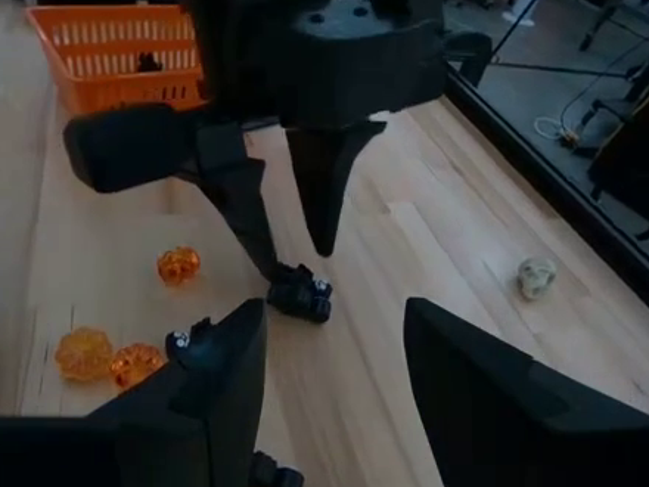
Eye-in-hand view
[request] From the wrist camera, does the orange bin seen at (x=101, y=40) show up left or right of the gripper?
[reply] left
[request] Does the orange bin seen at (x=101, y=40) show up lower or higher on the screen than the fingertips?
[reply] higher
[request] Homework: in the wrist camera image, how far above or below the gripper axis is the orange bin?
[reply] 2.7 in up
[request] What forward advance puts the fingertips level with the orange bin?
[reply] about 12.2 in
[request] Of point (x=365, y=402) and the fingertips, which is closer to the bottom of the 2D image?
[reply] point (x=365, y=402)
